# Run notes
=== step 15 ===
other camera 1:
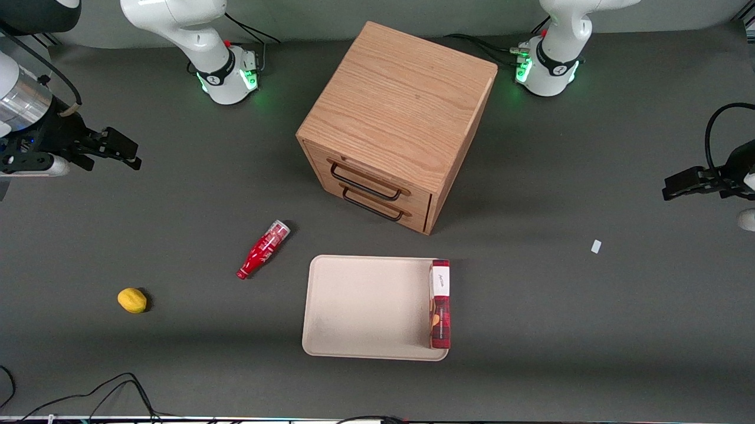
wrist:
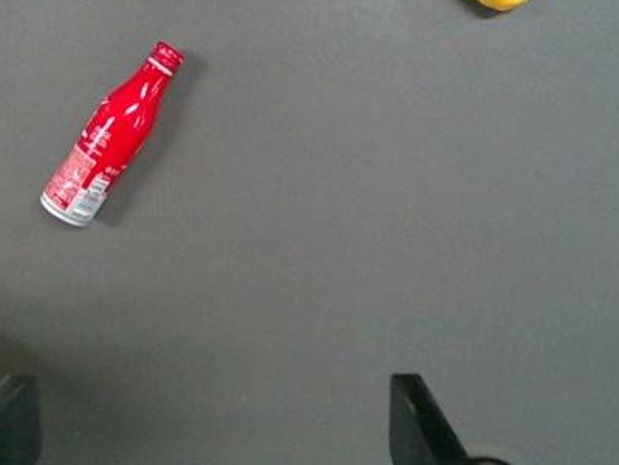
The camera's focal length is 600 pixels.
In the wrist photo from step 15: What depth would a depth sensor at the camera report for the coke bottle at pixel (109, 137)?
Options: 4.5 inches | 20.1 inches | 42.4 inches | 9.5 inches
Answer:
20.1 inches
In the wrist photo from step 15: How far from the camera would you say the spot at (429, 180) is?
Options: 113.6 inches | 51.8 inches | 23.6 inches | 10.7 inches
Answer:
23.6 inches
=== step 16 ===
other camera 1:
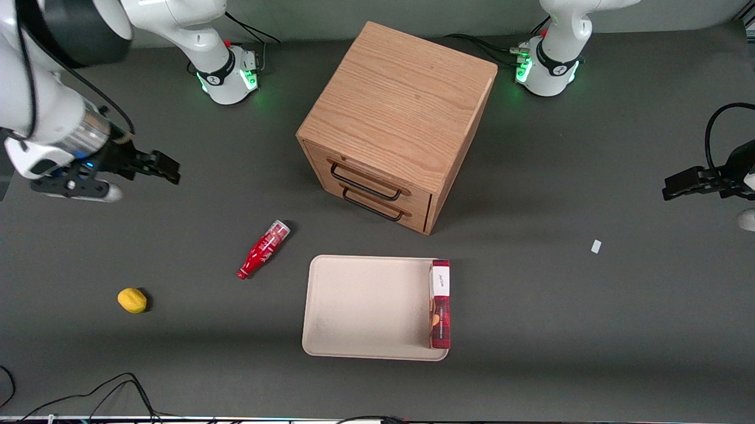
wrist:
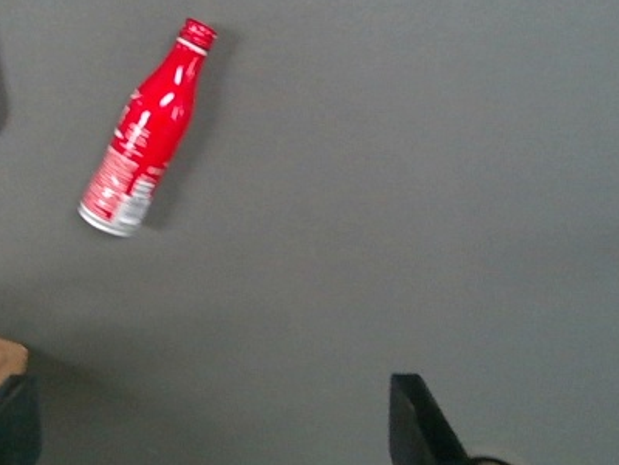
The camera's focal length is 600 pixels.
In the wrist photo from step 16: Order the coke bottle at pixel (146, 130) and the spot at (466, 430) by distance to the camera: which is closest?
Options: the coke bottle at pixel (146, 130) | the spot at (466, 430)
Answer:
the coke bottle at pixel (146, 130)
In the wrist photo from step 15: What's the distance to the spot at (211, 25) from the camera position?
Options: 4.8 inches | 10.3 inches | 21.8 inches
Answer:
21.8 inches
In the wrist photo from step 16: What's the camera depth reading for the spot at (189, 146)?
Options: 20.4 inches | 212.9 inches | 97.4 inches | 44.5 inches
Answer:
20.4 inches
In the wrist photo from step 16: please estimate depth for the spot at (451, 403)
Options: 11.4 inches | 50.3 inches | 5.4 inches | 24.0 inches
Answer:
24.0 inches
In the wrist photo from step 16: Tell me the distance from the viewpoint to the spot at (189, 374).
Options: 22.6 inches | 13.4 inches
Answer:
22.6 inches
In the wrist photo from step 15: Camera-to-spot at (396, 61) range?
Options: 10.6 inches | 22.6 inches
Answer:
22.6 inches
